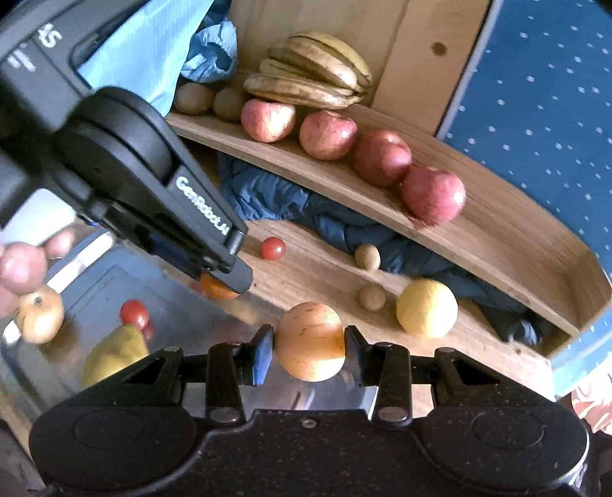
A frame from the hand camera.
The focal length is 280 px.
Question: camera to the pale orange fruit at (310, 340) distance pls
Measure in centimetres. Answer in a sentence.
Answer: The pale orange fruit at (310, 340) sits 13.3 centimeters from the camera.

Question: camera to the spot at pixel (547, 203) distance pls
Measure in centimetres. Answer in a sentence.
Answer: The spot at pixel (547, 203) sits 27.9 centimeters from the camera.

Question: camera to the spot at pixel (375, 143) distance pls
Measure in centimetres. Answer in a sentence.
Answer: The spot at pixel (375, 143) sits 28.3 centimeters from the camera.

